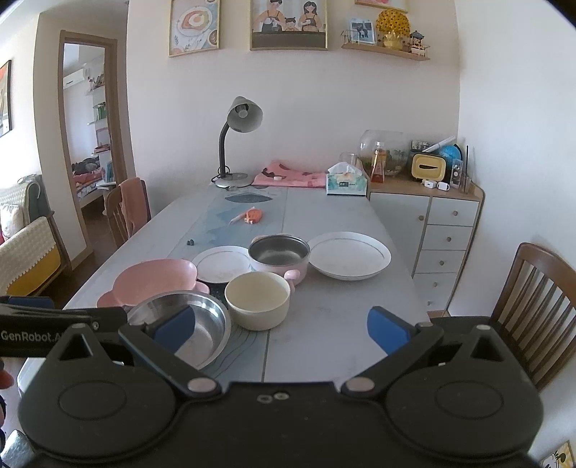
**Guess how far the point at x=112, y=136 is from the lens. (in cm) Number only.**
245.3

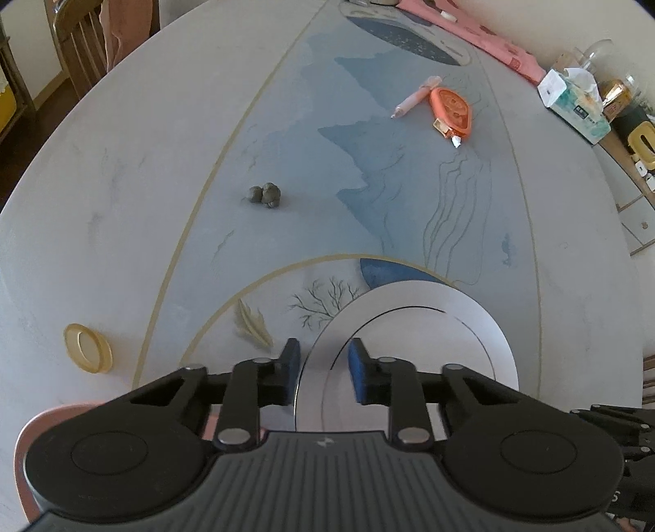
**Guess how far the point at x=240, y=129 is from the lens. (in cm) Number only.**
22.6

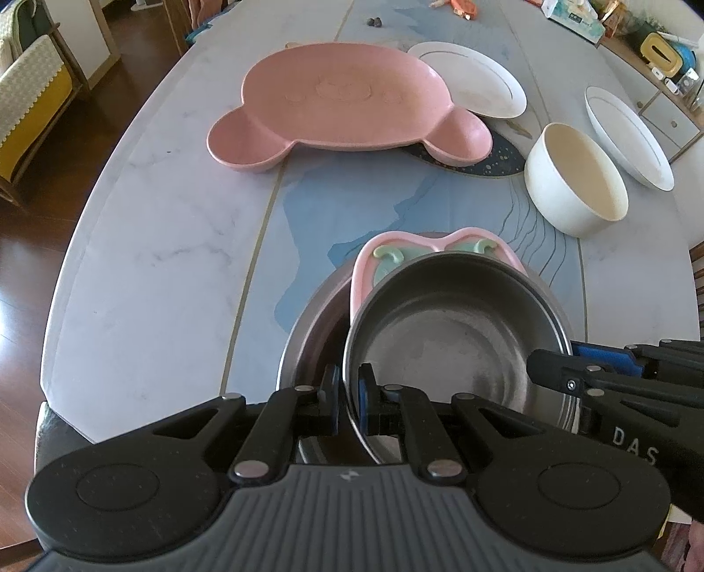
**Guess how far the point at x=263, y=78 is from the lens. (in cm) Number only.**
26.5

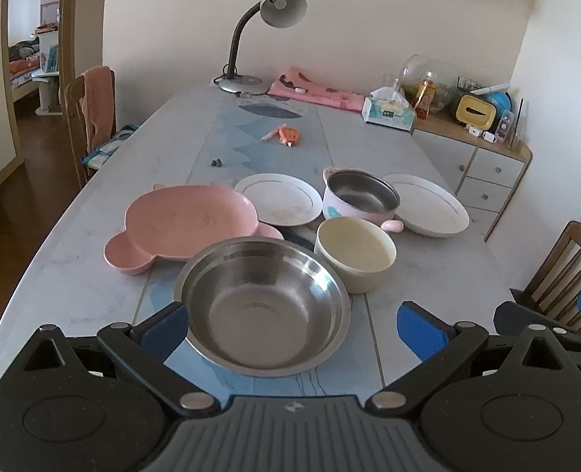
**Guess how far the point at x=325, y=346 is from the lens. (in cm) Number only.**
32.6

